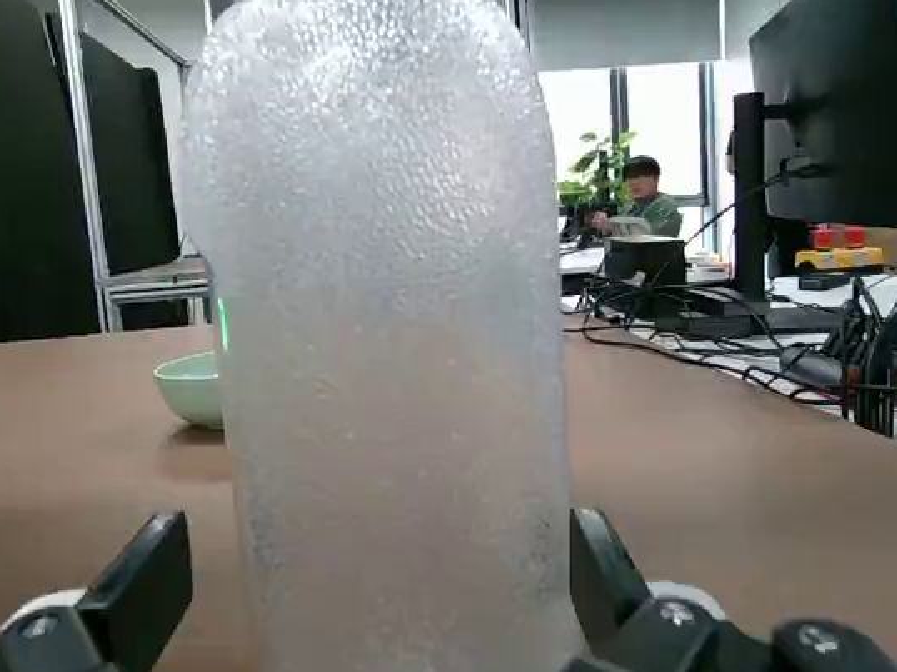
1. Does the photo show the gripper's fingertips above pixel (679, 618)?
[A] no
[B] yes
B
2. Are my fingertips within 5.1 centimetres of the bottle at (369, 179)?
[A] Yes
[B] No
B
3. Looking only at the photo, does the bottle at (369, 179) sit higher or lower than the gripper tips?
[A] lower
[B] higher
B
